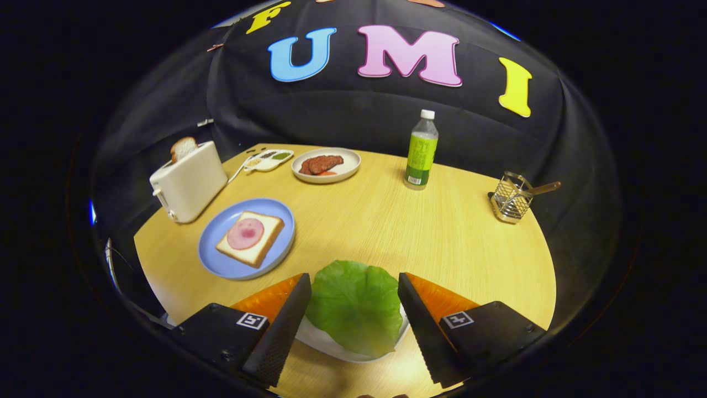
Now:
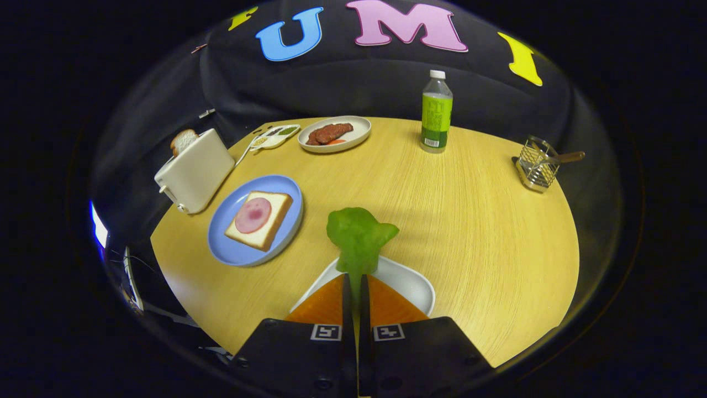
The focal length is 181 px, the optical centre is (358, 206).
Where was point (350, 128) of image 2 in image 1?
[341, 161]
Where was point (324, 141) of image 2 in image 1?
[316, 172]
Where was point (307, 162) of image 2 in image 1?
[298, 190]
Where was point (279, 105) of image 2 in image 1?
[275, 127]
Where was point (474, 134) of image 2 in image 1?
[455, 172]
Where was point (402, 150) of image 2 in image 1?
[387, 186]
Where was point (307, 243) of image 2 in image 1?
[296, 265]
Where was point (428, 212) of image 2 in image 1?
[407, 243]
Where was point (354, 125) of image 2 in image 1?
[345, 159]
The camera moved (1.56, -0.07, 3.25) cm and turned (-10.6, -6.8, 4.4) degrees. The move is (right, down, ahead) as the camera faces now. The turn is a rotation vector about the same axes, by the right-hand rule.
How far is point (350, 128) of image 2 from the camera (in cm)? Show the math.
Same point in image 1: (341, 161)
Lens distortion: too large to triangulate
Estimated depth ≈ 46.6 cm
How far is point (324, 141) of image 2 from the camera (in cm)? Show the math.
Same point in image 1: (316, 172)
Lens distortion: too large to triangulate
Estimated depth ≈ 41.2 cm
